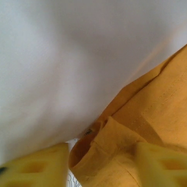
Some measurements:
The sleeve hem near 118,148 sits 9.9 centimetres from the camera.
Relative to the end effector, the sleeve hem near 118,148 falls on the right.
